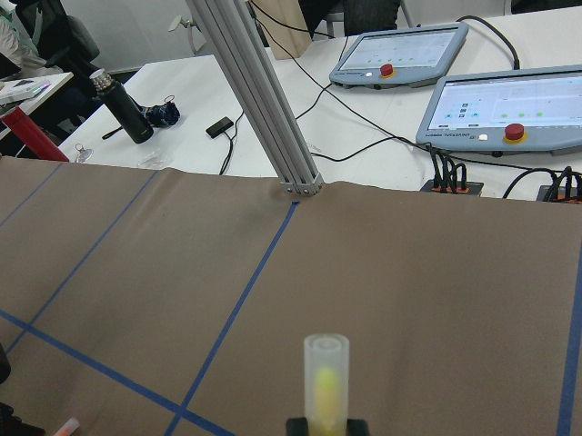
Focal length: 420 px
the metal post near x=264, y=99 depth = 57.1 cm
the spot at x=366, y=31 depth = 125.7 cm
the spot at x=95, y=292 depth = 74.3 cm
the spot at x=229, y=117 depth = 120.0 cm
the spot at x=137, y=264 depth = 75.0 cm
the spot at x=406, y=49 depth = 103.2 cm
